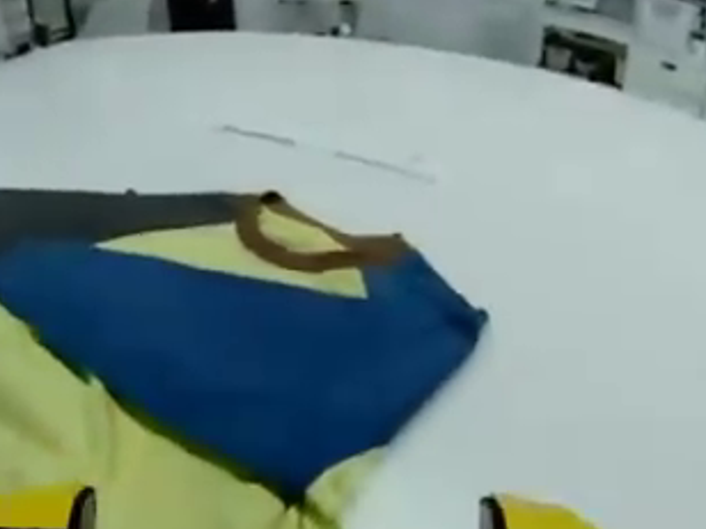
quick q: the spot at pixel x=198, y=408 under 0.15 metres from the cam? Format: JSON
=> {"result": false}
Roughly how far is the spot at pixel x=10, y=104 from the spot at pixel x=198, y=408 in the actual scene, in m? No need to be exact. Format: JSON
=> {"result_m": 0.96}
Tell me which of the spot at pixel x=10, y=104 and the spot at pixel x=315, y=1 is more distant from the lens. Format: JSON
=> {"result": "spot at pixel x=315, y=1"}
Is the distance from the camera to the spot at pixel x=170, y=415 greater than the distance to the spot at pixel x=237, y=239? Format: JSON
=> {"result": false}
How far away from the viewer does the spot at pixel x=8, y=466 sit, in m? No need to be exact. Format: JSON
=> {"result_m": 0.18}
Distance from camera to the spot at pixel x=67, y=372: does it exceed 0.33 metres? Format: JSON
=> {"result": false}
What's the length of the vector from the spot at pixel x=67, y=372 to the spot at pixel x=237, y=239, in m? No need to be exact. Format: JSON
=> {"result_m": 0.16}
